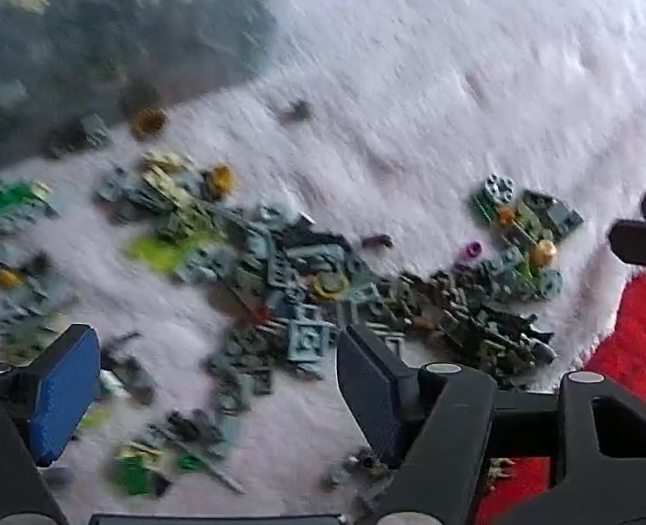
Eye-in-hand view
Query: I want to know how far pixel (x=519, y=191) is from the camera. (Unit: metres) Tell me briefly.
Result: Pixel (x=519, y=191) sits 0.297 m from the camera.
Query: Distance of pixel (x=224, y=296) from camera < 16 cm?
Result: nope
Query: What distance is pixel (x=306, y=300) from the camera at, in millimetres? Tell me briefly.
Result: Along the camera's viewing axis, pixel (x=306, y=300) is 271 mm out.
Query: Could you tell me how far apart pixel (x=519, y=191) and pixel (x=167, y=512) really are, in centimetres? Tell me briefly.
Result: As the crow flies, pixel (x=519, y=191) to pixel (x=167, y=512) is 20.8 cm.
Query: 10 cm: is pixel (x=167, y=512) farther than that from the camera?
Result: yep
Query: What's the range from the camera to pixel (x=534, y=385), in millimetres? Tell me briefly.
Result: Seen from the camera, pixel (x=534, y=385) lies at a depth of 267 mm.
